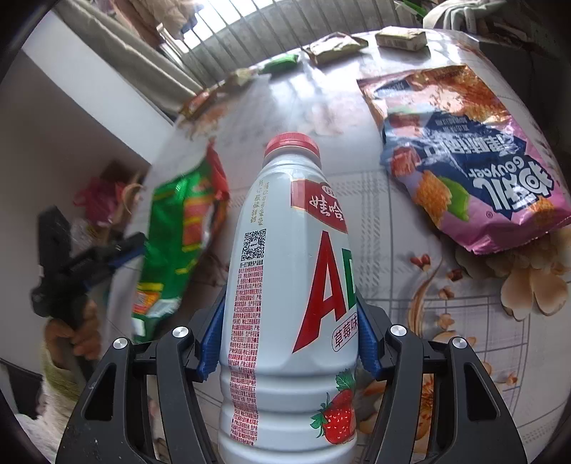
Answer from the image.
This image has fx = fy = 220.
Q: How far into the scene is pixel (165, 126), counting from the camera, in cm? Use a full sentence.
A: Pixel (165, 126) appears at a camera distance of 96 centimetres.
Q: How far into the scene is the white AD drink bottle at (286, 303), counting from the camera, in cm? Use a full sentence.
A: The white AD drink bottle at (286, 303) appears at a camera distance of 8 centimetres.
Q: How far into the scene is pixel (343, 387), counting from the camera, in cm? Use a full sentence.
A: Pixel (343, 387) appears at a camera distance of 7 centimetres.
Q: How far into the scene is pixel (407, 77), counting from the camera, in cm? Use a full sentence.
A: Pixel (407, 77) appears at a camera distance of 17 centimetres.
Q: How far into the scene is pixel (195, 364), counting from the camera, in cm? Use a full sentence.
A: Pixel (195, 364) appears at a camera distance of 6 centimetres.
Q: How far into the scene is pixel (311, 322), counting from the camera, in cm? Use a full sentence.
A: Pixel (311, 322) appears at a camera distance of 8 centimetres.
